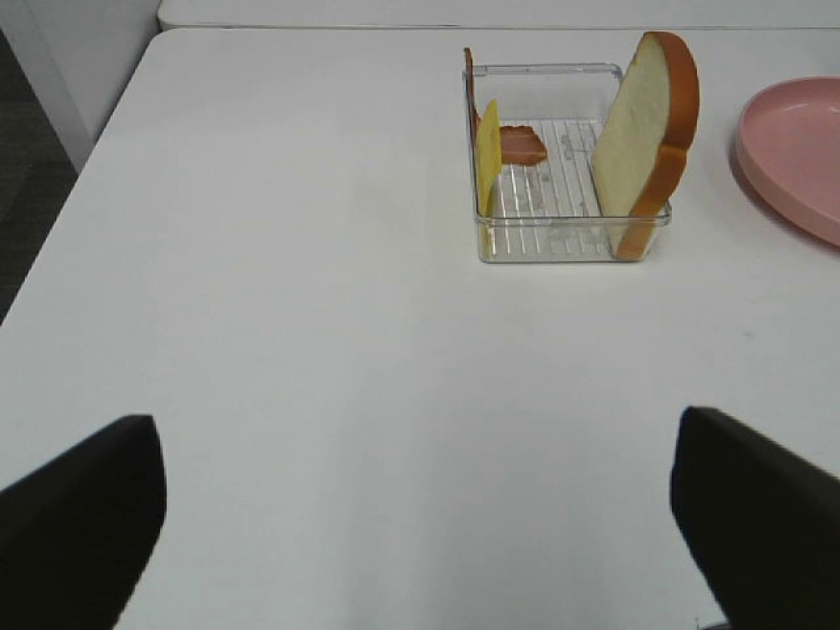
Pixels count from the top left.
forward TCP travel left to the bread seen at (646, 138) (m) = 0.332
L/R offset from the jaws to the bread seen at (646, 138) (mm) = right by 156
